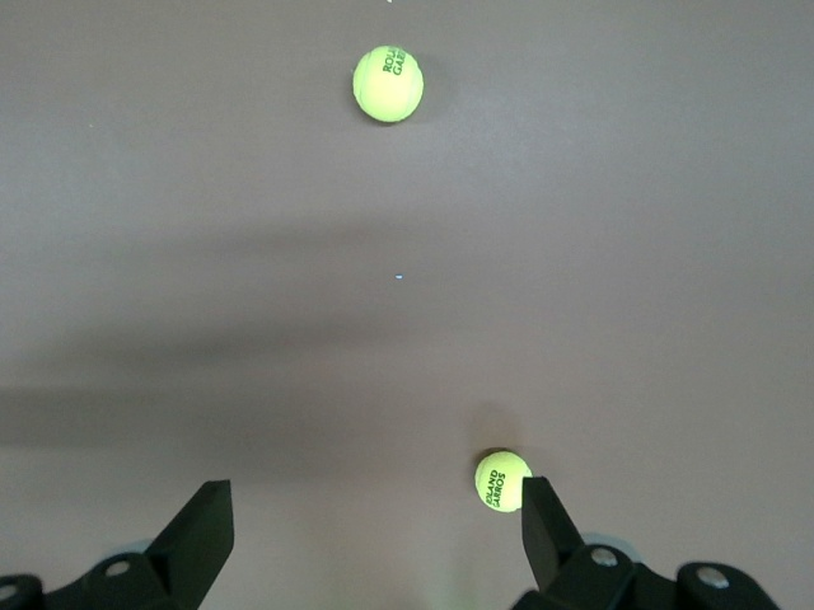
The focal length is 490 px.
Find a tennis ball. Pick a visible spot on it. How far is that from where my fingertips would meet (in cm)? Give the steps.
Where the fingertips would meet: pixel (377, 486), depth ≈ 16.4 cm
Tennis ball: pixel (388, 81), depth ≈ 45.8 cm
Ahead = object depth − fingertip depth = 45.8 − 16.4 = 29.4 cm
Right of the fingertips ≈ -0.9 cm
Down from the fingertips ≈ -27.0 cm
Total distance = √(ahead² + right² + down²) = √(29.4² + (-0.9)² + (-27.0)²) = 39.9 cm
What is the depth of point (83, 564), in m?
0.655
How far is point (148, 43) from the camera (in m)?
0.497
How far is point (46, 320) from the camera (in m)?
0.569
